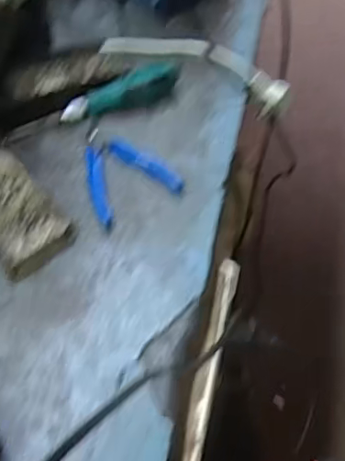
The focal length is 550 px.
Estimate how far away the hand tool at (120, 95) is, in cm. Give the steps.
Edges: (63, 110), (179, 75)
True span parallel to the image plane ≈ 12.5 cm
Apparent span = √((179 − 63)² + (110 − 75)²) = 121 px
Depth = focal length × true span ÷ apparent span = 550 × 12.5 ÷ 121 = 56.8 cm
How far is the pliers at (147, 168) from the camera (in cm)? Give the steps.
Edges: (90, 130), (182, 190)
True span parallel to the image plane ≈ 10.3 cm
Apparent span = √((182 − 90)² + (190 − 130)²) = 110 px
Depth = focal length × true span ÷ apparent span = 550 × 10.3 ÷ 110 = 51.5 cm
